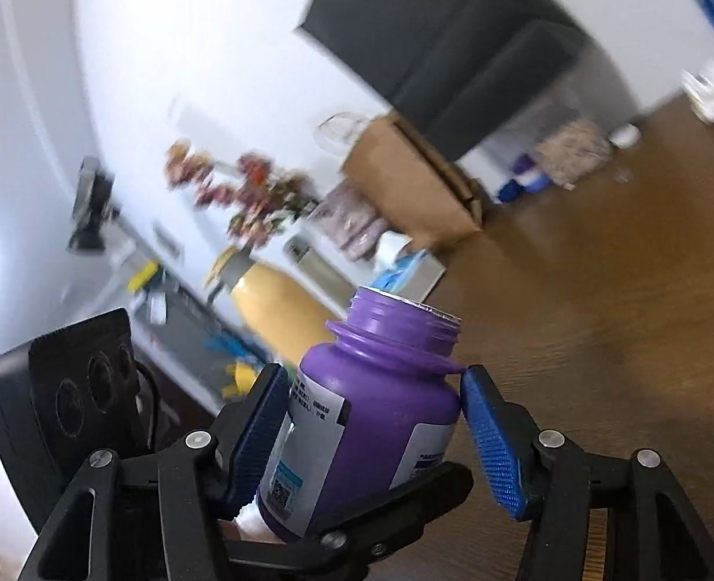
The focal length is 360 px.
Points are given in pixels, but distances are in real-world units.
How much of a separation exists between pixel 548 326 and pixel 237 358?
2.685 meters

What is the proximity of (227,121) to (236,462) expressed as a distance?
39.05 inches

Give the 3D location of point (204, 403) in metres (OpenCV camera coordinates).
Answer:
(-1.812, 1.344, 3.813)

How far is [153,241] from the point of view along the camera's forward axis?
2360mm

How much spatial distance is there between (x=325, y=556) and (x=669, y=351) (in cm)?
20.0

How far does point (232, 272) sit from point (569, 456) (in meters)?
0.669

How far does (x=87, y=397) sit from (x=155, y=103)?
1.313m

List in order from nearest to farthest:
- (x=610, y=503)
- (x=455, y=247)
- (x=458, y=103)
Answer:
(x=610, y=503), (x=458, y=103), (x=455, y=247)

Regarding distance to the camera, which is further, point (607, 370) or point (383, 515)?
point (607, 370)

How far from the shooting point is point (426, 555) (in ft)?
0.603

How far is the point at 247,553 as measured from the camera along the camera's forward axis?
0.270 ft

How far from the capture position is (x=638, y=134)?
30.1cm

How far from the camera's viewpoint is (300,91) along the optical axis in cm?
65.3

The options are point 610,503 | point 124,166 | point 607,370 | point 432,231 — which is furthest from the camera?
point 124,166

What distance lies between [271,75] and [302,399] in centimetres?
75.8

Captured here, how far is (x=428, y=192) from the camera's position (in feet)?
1.951

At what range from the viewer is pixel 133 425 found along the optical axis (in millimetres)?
124

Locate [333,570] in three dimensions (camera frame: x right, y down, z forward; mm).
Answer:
(-8, 80, 78)

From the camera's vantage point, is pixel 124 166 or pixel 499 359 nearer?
pixel 499 359

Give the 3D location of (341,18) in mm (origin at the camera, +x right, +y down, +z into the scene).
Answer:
(-26, -360, 373)

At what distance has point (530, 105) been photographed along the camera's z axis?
317 millimetres

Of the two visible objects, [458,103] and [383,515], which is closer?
[383,515]

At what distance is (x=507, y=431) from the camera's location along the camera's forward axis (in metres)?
0.082
